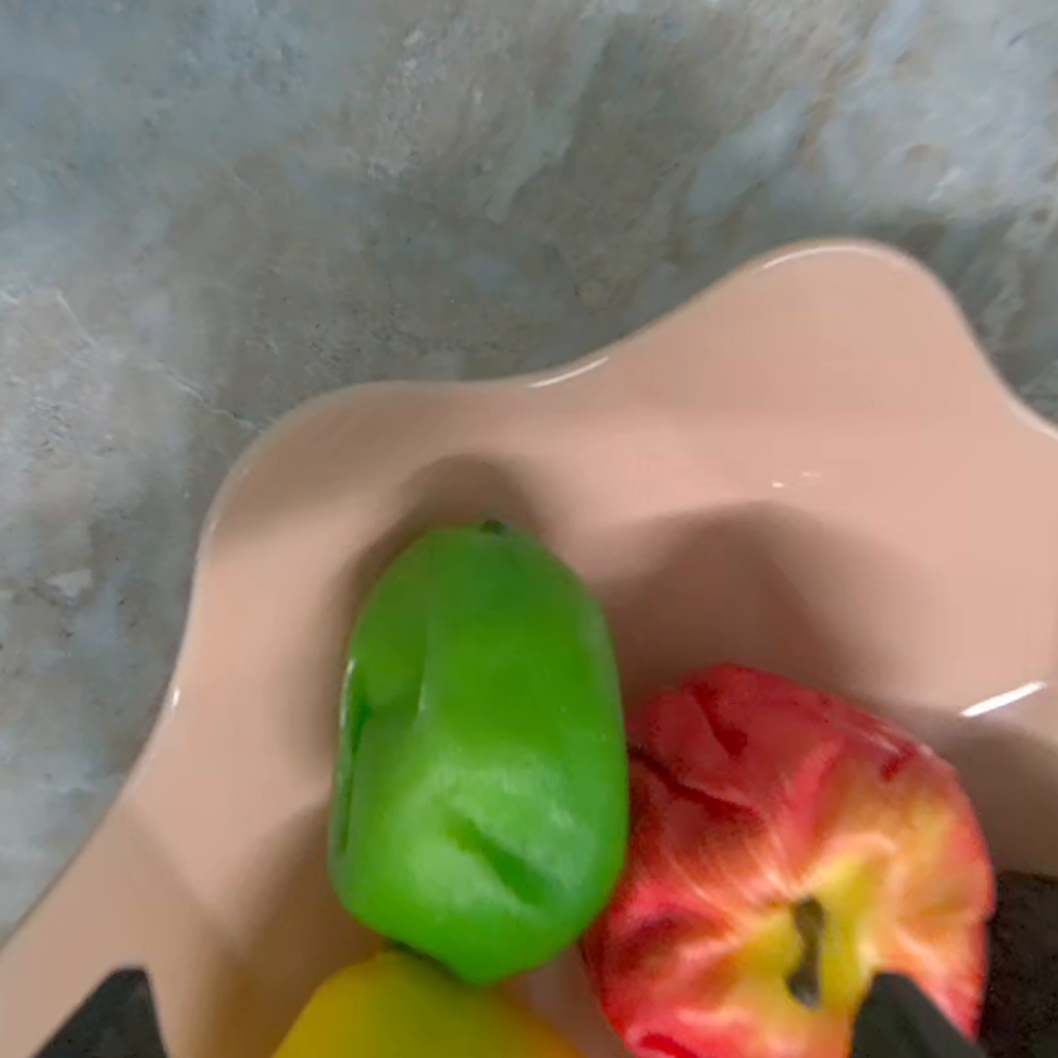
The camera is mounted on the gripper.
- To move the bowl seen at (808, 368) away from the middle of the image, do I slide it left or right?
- right
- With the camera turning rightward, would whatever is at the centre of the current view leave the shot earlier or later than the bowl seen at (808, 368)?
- earlier
